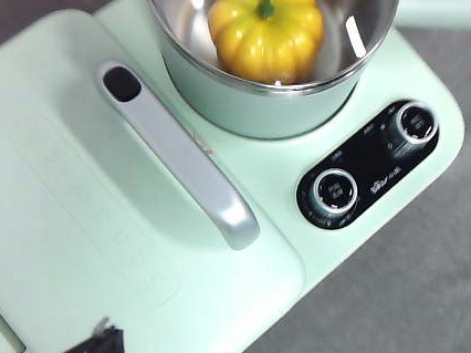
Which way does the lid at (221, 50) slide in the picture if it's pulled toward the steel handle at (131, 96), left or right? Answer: left
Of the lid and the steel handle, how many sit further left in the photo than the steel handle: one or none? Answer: none
